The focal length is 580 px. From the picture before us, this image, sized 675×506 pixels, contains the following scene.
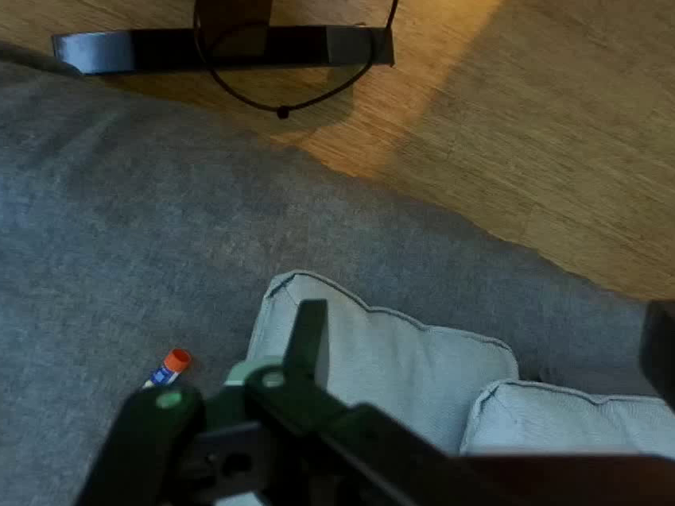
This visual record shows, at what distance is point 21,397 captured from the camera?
76.3cm

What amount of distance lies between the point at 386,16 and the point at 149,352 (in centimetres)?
88.1

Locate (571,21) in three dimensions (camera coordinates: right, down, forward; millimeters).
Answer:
(533, -529, 1307)

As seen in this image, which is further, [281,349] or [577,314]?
[577,314]

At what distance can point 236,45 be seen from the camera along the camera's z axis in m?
1.123

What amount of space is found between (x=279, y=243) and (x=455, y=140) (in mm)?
653

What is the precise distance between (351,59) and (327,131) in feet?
0.512

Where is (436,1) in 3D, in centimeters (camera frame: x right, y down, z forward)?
(21.5, -54.8, 126.6)

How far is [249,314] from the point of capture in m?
0.766

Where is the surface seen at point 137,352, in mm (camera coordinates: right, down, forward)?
(-252, 126, 754)

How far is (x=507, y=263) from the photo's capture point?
2.745ft

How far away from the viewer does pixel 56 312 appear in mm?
743

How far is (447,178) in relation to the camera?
1.295m

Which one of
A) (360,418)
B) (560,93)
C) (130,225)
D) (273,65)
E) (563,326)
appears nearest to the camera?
(360,418)

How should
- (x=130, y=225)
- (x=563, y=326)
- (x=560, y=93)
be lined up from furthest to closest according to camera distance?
1. (x=560, y=93)
2. (x=563, y=326)
3. (x=130, y=225)

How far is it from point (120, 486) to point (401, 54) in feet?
4.188

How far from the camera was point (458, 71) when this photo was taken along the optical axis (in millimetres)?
1283

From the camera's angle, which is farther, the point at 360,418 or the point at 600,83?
the point at 600,83

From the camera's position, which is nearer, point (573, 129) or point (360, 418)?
point (360, 418)

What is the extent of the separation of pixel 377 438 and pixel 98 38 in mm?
1167

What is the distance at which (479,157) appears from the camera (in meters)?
1.301

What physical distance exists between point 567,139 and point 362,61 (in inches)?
20.03

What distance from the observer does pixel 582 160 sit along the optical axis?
1.333 meters
